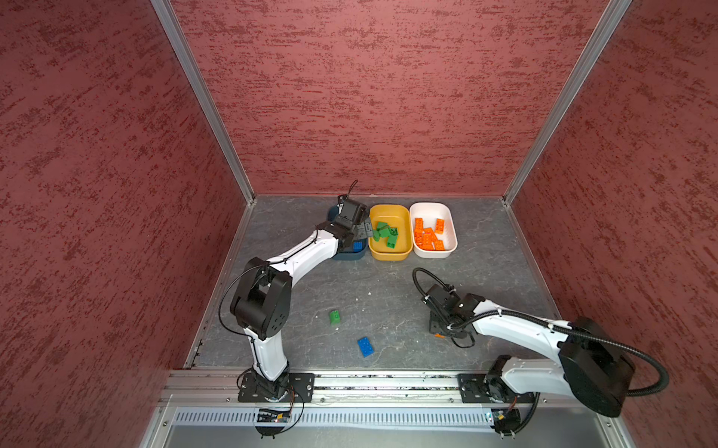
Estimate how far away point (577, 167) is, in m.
0.870
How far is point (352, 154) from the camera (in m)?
1.089
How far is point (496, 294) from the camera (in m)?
0.946
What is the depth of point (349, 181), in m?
1.204
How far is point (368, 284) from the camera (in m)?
0.965
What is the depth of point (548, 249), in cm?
101.2
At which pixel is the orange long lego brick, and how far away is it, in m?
(438, 245), 1.046 m
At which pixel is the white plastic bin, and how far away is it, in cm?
(430, 212), 112.5 cm
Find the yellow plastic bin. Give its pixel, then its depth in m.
(397, 216), 1.139 m
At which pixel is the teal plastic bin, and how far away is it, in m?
(349, 249), 1.020 m
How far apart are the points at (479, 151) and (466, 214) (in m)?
0.270
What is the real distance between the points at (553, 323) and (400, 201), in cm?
82.1
